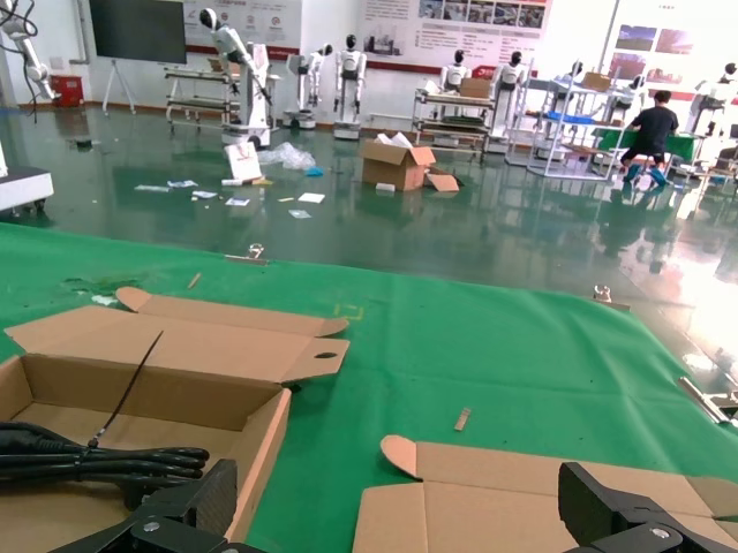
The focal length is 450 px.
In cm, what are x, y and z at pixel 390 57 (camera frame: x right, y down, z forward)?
(22.2, -261.7, 527.9)

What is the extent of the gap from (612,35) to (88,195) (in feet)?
16.92

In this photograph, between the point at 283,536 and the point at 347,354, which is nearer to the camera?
the point at 283,536

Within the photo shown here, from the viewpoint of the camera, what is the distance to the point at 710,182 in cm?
468.4

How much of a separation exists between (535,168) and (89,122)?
4.96 meters

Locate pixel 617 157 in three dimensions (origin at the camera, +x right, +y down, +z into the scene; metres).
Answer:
(2.603, -1.296, 4.741)

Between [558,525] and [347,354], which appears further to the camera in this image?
[347,354]

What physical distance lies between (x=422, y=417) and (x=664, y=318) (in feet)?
7.90

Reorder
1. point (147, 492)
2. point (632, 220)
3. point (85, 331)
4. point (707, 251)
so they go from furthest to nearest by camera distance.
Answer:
1. point (632, 220)
2. point (707, 251)
3. point (85, 331)
4. point (147, 492)

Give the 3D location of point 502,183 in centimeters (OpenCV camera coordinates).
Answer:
(128.0, -94.0, 441.9)

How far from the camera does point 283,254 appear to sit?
268.3cm

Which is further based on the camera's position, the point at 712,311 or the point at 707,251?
the point at 707,251

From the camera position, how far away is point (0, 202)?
7.670ft

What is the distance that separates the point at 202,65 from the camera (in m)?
5.35

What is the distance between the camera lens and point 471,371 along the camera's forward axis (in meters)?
0.52

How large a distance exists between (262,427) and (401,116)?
18.215 feet

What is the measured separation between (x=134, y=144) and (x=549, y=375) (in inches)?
191.73

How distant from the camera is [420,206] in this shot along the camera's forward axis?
12.065 feet

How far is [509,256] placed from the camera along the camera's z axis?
2.99 metres

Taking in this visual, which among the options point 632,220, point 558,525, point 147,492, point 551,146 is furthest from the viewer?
point 551,146

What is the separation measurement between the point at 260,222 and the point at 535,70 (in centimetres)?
375.6

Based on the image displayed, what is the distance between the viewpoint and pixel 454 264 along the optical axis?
2.79m

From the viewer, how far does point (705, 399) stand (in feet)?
1.63
